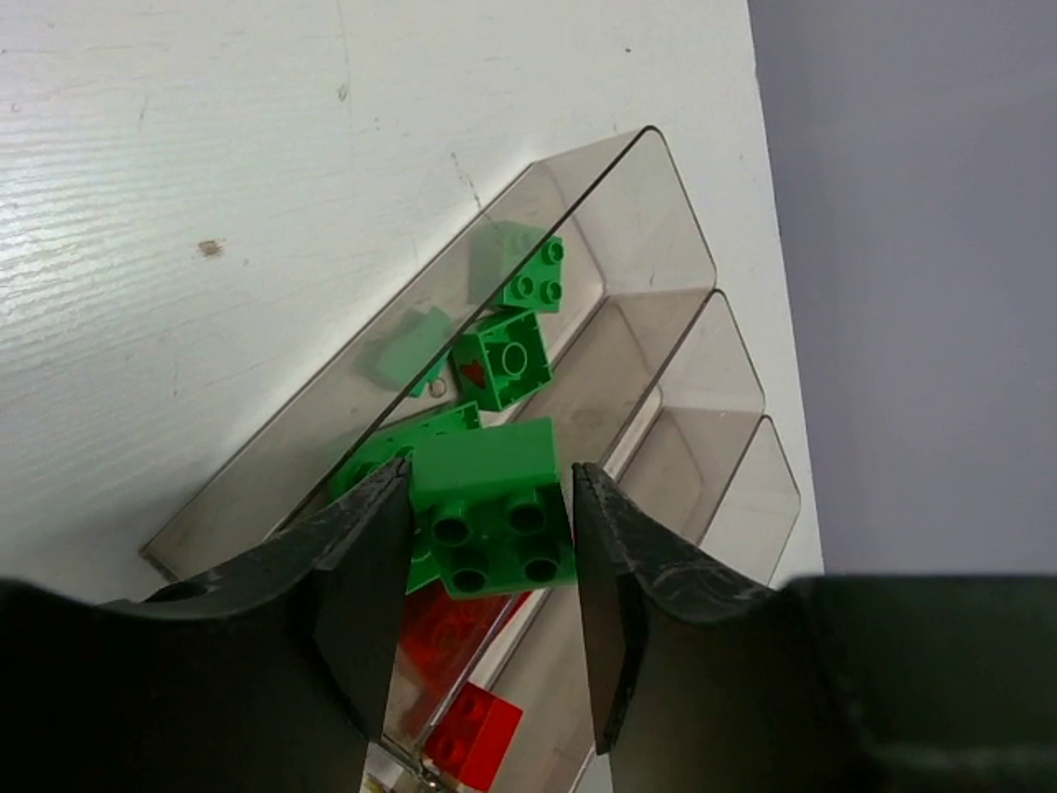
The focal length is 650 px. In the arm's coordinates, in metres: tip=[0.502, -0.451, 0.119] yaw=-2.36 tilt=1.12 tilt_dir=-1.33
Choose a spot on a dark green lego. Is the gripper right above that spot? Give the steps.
Dark green lego: pixel (491, 504)
Spot straight below the gripper: (493, 475)
Gap right in the image: about -0.007 m
Gap up in the image: about -0.004 m
Image right, in the arm's axes = (cos(yaw), sin(yaw)) = (cos(-2.36), sin(-2.36)) = (-0.710, -0.704)
Image up, in the arm's axes = (-sin(yaw), cos(yaw)) = (0.704, -0.710)
Move = gap right * image right + gap up * image up = -0.007 * (-0.710, -0.704) + (-0.004) * (0.704, -0.710) = (0.002, 0.008) m
Target = tip + move = (0.502, -0.451) + (0.002, 0.008) = (0.504, -0.443) m
Length of the move = sqrt(0.002^2 + 0.008^2) = 0.008 m
Lined up (within 0.02 m)? 0.008 < 0.02, so yes
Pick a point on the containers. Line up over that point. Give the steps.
Containers: pixel (663, 182)
Spot straight below the gripper: (493, 475)
Gap right in the image: about 0.128 m
Gap up in the image: about 0.107 m
Image right, in the arm's axes = (cos(yaw), sin(yaw)) = (cos(-2.36), sin(-2.36)) = (-0.710, -0.704)
Image up, in the arm's axes = (-sin(yaw), cos(yaw)) = (0.704, -0.710)
Move = gap right * image right + gap up * image up = 0.128 * (-0.710, -0.704) + 0.107 * (0.704, -0.710) = (-0.016, -0.166) m
Target = tip + move = (0.502, -0.451) + (-0.016, -0.166) = (0.486, -0.617) m
Length of the move = sqrt((-0.016)^2 + (-0.166)^2) = 0.167 m
Already lined up (within 0.02 m)? 0.167 >= 0.02, so no
